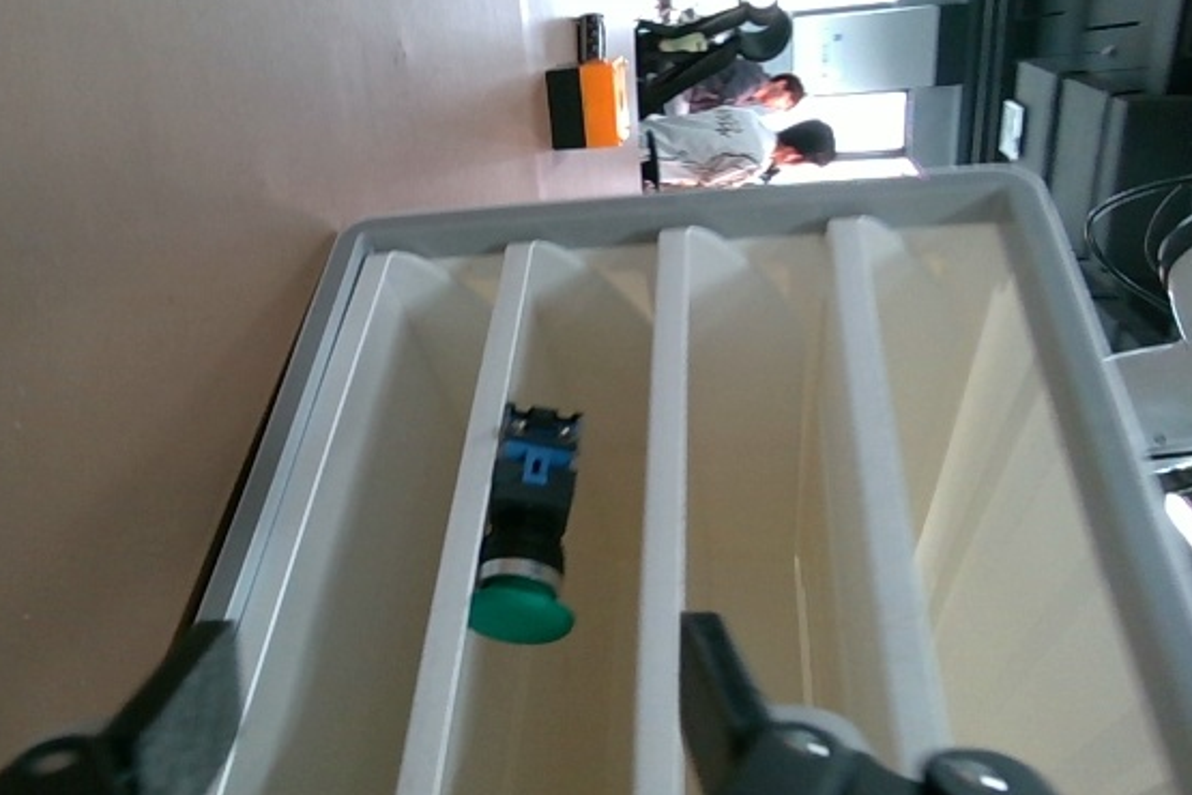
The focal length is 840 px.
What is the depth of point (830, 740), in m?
0.11
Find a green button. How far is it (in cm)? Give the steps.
Pixel: (516, 609)
Opposite edges: (471, 610), (570, 610)
Size in pixels = 570 - 471 = 99 px
Real size ≈ 3.2 cm
Distance from the camera = focal length * real size / size in pixels = 840 * 3.2 / 99 = 27.2 cm
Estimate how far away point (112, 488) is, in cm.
24.0
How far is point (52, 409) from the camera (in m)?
0.22
